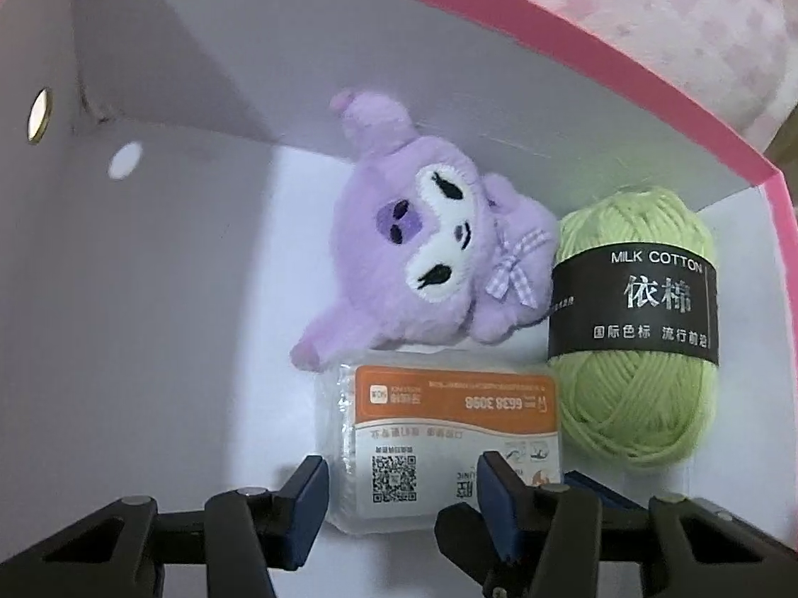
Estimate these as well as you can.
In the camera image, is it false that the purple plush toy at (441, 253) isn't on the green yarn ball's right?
no

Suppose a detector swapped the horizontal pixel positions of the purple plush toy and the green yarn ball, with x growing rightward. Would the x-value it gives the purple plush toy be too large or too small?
too large

